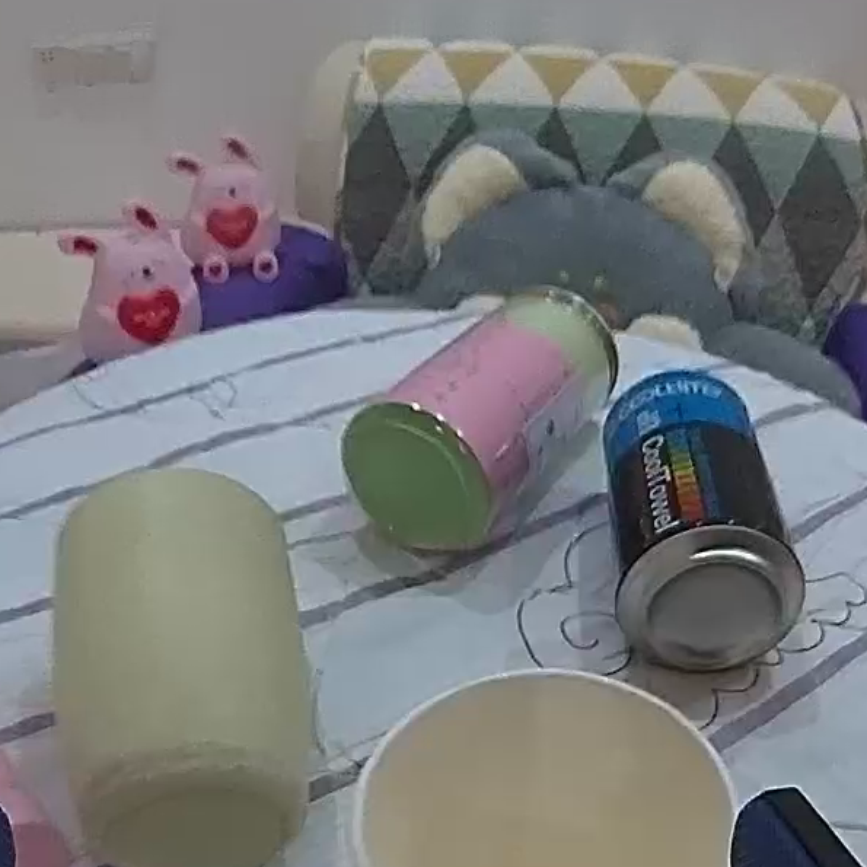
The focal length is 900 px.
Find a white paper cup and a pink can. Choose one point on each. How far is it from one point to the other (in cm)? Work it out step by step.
White paper cup: at (544, 829), depth ≈ 20.2 cm
Pink can: at (446, 455), depth ≈ 31.9 cm
Gap across the image ≈ 10.0 cm
Depth gap = 31.9 − 20.2 = 11.7 cm
Distance = √(gap across the image² + depth gap²) = √(10.0² + 11.7²) = 15.4 cm
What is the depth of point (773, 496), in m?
0.284
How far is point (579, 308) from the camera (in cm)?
39.0
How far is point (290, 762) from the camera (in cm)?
22.2
